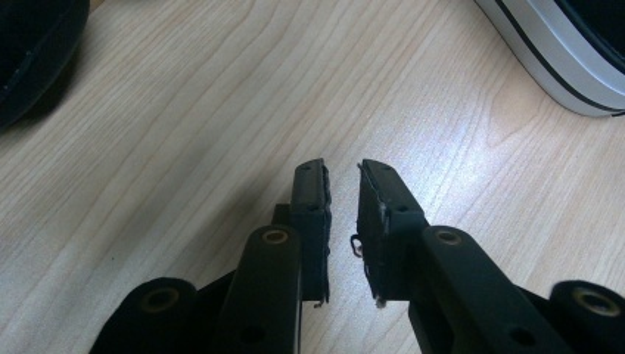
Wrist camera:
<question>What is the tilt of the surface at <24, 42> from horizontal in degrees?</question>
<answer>62 degrees</answer>
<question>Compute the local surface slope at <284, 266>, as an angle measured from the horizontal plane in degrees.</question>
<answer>58 degrees</answer>
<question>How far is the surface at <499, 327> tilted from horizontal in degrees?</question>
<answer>60 degrees</answer>
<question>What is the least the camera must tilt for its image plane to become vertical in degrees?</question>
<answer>79 degrees</answer>
